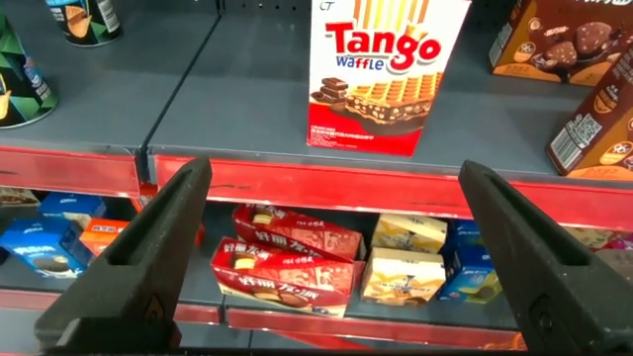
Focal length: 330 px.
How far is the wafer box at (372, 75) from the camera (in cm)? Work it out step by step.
Physical size ≈ 9.9 cm
Edges: (309, 73), (441, 78)
Size in pixels = √((441 − 309)² + (78 − 73)²) = 132 px
Depth = focal length × physical size ÷ size in pixels = 330 × 9.9 ÷ 132 = 24.8 cm
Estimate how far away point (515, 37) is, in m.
0.374
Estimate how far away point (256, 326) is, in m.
0.653
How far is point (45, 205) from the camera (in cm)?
57.7
